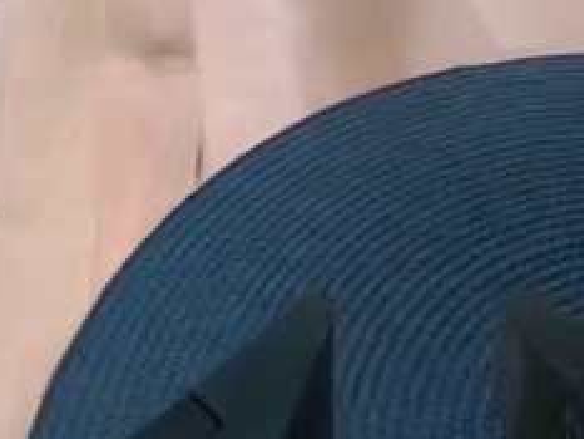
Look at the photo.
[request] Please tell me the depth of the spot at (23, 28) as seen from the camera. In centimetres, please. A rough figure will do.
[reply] 44 centimeters
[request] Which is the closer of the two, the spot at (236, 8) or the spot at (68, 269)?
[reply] the spot at (68, 269)
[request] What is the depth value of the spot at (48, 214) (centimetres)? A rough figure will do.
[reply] 33 centimeters
